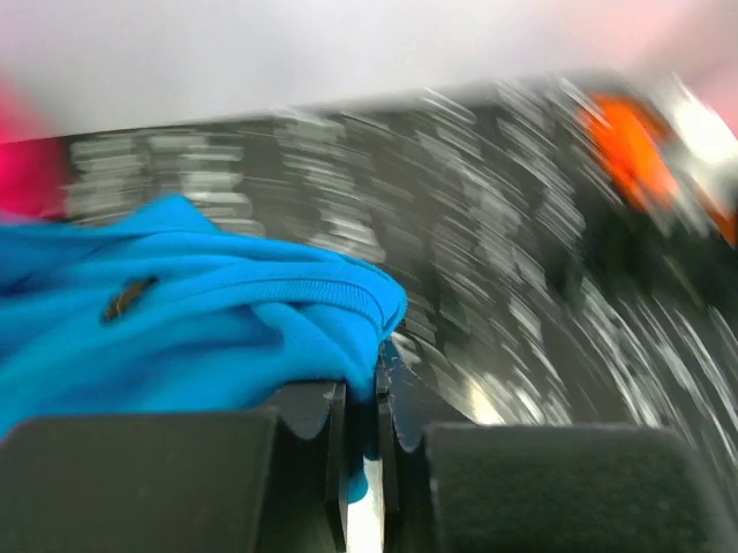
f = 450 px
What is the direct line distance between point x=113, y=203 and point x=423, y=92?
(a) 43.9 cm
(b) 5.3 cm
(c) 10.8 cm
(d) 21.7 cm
a
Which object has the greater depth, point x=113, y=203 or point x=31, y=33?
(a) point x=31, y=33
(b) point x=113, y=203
b
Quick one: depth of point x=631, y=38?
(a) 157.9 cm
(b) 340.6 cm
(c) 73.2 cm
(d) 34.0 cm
c
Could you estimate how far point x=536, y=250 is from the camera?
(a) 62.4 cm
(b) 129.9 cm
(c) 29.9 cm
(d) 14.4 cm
a
